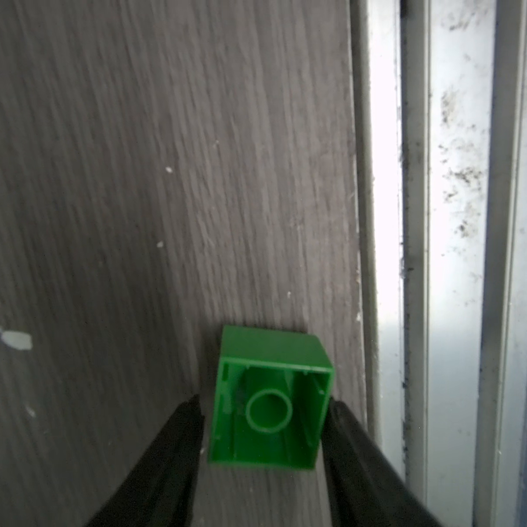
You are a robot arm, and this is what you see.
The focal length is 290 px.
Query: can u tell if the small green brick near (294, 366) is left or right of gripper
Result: right
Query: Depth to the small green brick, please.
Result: Maybe 8.1 cm.
